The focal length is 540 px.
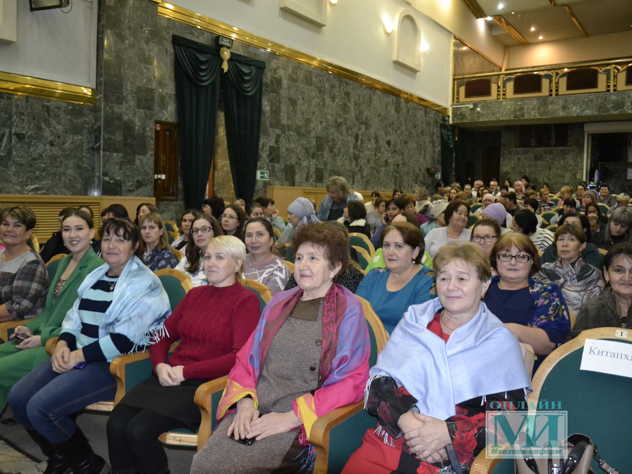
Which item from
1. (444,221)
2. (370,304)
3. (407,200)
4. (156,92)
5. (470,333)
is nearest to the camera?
(470,333)

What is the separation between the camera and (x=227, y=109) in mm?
9273

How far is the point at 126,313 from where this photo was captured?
2.68m

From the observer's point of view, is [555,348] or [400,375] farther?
[555,348]

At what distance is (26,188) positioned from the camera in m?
6.94

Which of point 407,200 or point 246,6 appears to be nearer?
point 407,200

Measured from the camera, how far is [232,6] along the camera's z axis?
360 inches

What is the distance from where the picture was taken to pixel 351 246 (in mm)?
4588

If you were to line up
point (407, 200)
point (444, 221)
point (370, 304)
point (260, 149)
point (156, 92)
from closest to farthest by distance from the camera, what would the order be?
point (370, 304) → point (444, 221) → point (407, 200) → point (156, 92) → point (260, 149)

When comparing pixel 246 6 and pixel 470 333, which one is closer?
pixel 470 333

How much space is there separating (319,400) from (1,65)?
6519 mm

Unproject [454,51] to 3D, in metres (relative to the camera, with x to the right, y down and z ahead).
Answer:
(4.29, -5.78, 16.91)

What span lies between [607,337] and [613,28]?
21.1 m

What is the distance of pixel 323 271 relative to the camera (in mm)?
2240

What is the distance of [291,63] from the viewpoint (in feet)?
34.5

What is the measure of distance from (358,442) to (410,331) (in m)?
0.51

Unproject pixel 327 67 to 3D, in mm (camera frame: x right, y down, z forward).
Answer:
(241, -3597, 11457)

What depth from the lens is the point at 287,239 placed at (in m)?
5.54

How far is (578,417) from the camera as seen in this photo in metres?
1.84

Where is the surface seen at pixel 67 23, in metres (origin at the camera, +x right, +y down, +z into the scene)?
(-3.30, -2.82, 7.05)

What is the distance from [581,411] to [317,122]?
1008 cm

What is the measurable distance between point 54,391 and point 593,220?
5.83m

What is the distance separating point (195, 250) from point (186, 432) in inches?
68.0
